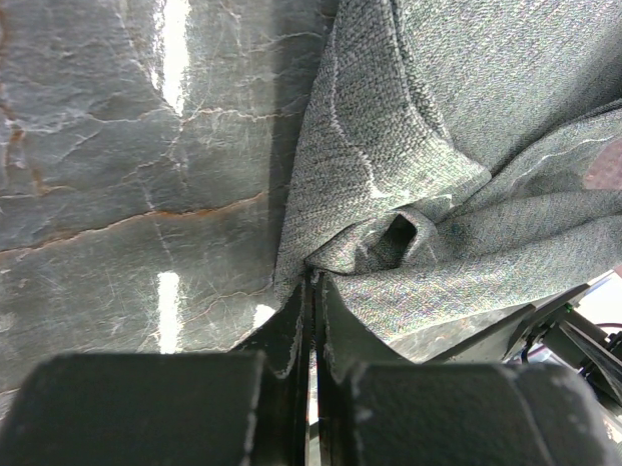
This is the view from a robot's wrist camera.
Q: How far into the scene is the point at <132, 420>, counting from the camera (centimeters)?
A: 3.1 cm
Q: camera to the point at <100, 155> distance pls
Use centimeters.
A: 8.8 cm
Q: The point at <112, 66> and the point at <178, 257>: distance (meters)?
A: 0.055 m
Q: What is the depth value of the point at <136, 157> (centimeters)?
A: 9.2 cm
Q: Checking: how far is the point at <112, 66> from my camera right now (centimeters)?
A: 7.9 cm
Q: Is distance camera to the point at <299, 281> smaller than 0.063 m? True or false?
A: false
